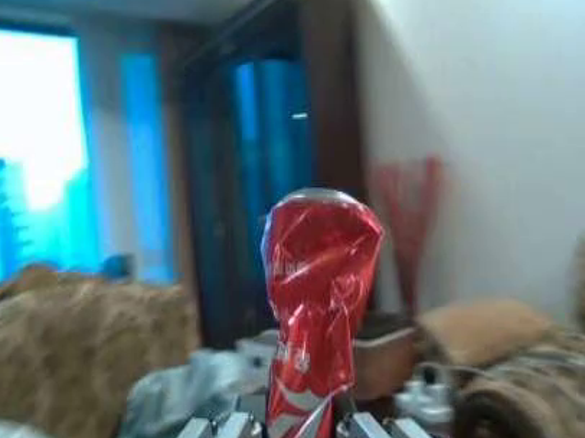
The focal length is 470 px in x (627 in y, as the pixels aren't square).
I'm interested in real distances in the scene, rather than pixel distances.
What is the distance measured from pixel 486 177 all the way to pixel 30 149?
10.057ft

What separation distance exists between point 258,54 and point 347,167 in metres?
0.759

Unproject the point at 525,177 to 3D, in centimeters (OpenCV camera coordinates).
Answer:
(100.9, -13.2, 208.6)

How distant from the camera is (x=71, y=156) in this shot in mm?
3531

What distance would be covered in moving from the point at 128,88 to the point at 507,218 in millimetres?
2796

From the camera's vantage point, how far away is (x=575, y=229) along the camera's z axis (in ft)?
6.377

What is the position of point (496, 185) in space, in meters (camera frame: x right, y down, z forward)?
(0.928, -0.114, 2.184)

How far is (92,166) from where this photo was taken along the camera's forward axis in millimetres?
3480

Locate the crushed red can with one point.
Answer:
(314, 316)

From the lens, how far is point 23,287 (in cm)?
150.6

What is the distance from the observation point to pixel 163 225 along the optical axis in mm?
3727

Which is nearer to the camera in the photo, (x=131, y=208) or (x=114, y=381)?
(x=114, y=381)

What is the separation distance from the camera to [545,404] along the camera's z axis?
1.265 meters

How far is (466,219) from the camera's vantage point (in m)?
2.296

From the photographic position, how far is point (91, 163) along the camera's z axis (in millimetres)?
3472

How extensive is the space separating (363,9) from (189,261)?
76.00 inches

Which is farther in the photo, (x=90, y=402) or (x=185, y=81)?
(x=185, y=81)
